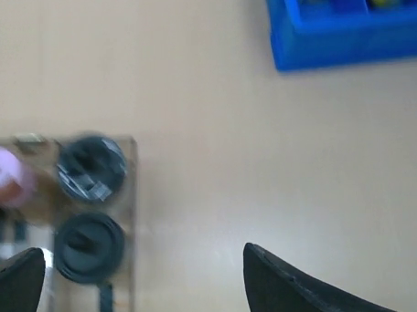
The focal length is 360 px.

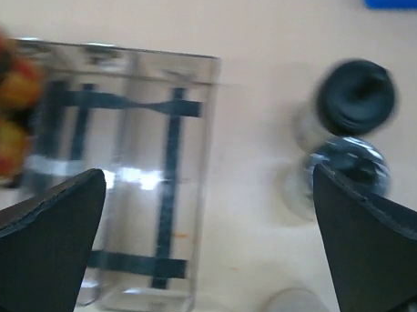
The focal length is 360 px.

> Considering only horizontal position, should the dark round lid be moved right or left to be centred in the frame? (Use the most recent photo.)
Left.
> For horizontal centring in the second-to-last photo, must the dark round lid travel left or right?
Right.
